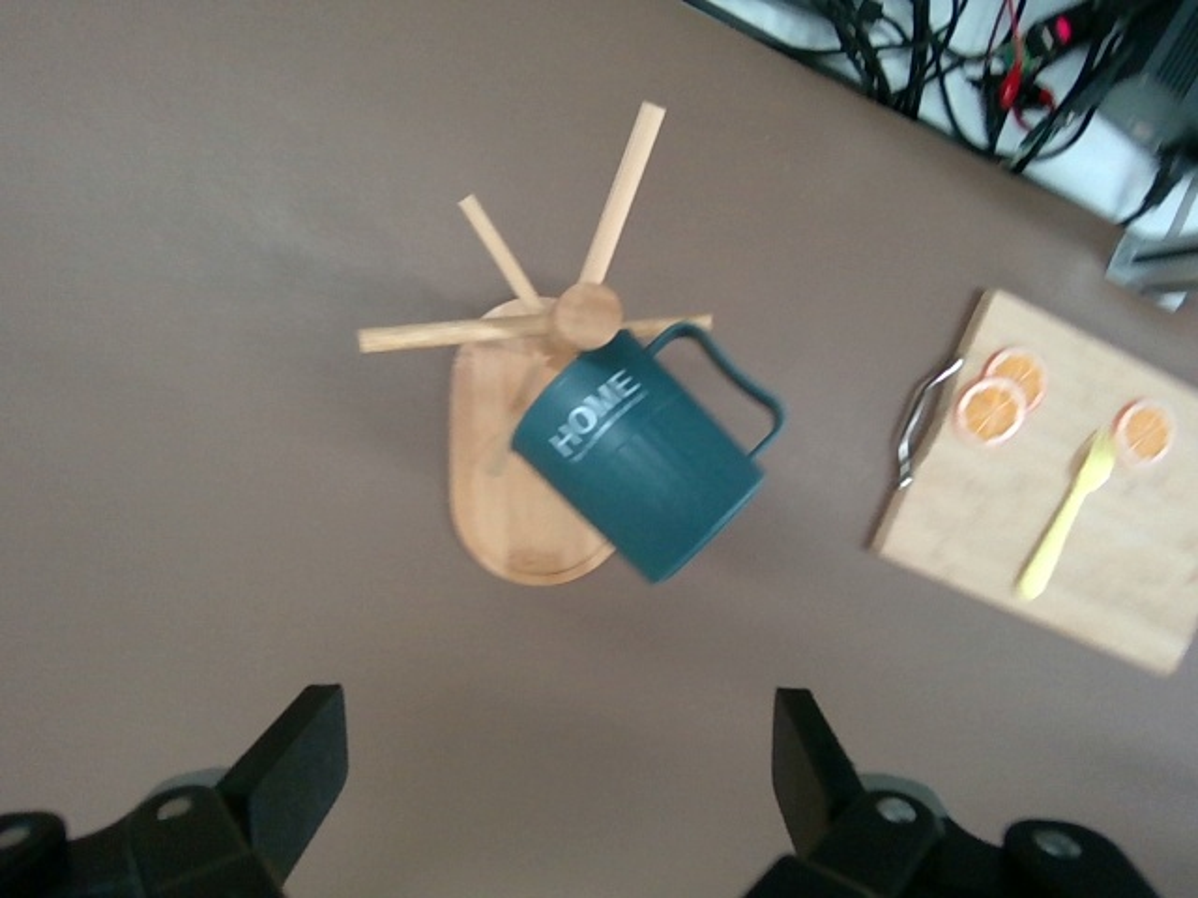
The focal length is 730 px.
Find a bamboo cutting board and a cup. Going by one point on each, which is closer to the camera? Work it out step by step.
Bamboo cutting board: pixel (966, 524), depth: about 60.9 cm
Cup: pixel (618, 438), depth: about 30.7 cm
Depths: 30.7 < 60.9
Closer to the camera: cup
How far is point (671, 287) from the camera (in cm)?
56.1
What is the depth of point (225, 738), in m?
0.548
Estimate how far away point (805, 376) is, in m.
0.587
